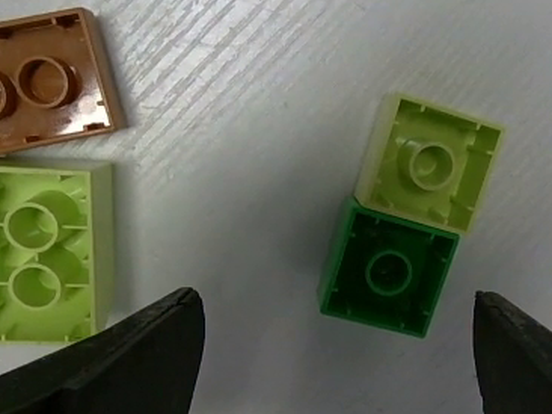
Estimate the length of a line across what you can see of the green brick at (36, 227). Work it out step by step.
Actual size: about 4.8 cm
Edge pixels: (35, 164), (40, 342)
Size in the image = sqrt((40 - 35)^2 + (342 - 164)^2) = 178 px
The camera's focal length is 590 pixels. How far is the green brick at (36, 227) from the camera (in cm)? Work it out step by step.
Distance from the camera = focal length * actual size / size in the image = 590 * 4.8 / 178 = 15.9 cm
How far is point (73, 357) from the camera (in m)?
0.097
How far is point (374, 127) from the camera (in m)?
0.173
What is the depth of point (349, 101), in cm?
17.4
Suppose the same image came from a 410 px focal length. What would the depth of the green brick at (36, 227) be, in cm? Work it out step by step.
Distance from the camera = focal length * actual size / size in the image = 410 * 4.8 / 178 = 11.1 cm
